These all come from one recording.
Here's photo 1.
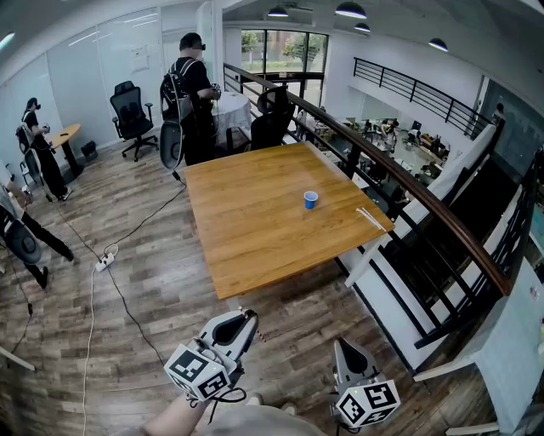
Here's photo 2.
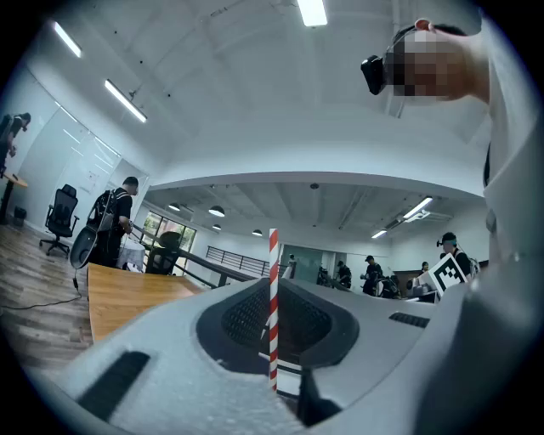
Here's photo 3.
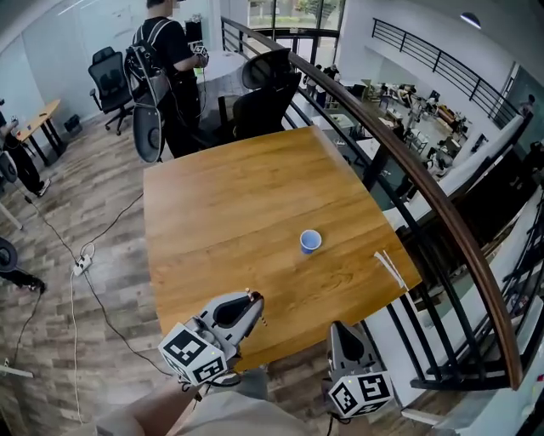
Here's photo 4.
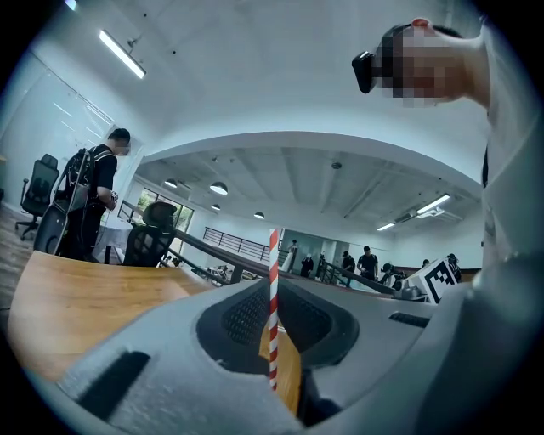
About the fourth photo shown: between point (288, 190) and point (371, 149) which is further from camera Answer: point (288, 190)
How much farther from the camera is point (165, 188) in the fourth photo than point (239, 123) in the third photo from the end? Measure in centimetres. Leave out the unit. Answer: 250
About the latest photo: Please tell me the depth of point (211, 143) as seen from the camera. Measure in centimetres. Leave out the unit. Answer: 147
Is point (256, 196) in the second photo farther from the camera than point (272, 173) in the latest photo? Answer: yes
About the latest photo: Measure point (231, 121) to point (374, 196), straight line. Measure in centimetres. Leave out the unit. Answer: 462
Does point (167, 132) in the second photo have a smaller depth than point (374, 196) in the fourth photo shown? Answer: yes
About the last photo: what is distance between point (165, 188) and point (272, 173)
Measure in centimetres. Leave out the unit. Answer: 481
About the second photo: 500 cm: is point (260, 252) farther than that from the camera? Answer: yes
